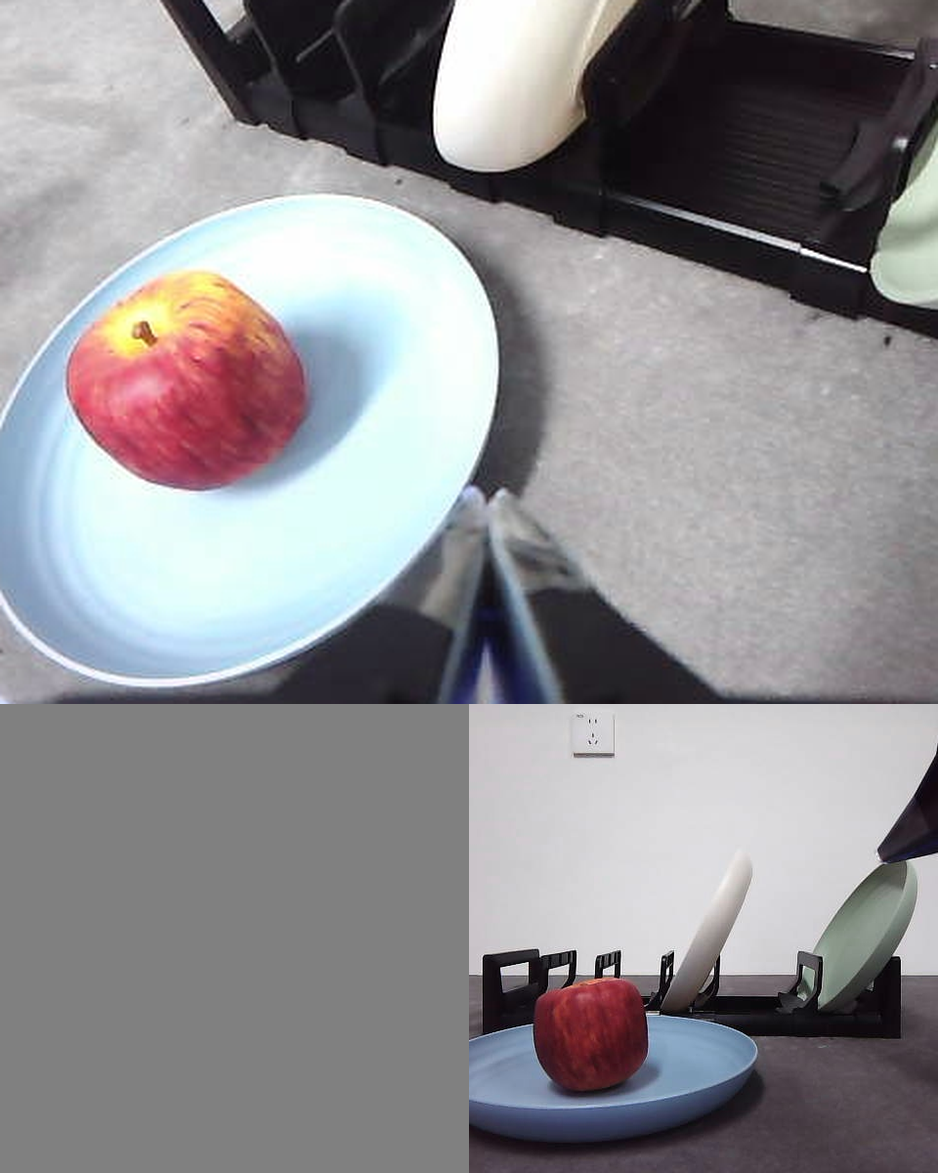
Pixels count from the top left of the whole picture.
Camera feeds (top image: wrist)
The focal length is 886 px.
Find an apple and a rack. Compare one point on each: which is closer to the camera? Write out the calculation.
Apple: pixel (188, 379), depth ≈ 27.8 cm
Rack: pixel (729, 138), depth ≈ 35.9 cm
Comparison: 27.8 < 35.9
Closer: apple
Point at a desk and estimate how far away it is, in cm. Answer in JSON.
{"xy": [749, 452], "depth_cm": 28.7}
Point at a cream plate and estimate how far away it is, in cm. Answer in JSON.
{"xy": [543, 8], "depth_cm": 23.8}
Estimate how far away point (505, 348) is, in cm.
33.6
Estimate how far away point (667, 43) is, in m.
0.366
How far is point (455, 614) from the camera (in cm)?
9.6
